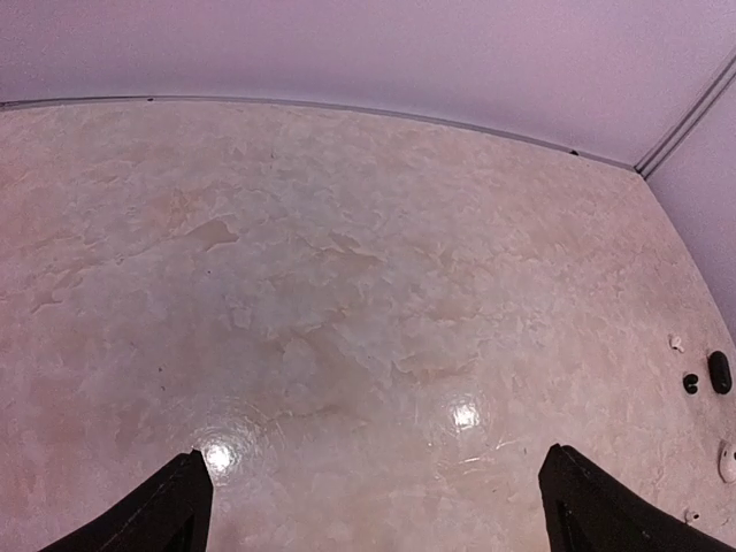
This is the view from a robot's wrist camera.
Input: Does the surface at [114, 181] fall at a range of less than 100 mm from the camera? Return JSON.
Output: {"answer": false}
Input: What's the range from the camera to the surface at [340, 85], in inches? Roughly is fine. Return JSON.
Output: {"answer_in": 19}
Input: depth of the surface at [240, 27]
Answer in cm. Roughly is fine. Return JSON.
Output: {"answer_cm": 38}
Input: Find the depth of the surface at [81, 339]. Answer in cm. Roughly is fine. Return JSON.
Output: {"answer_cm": 23}
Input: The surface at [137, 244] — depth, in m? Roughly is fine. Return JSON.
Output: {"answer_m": 0.29}
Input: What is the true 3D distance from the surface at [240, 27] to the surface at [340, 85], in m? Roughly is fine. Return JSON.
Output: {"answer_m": 0.15}
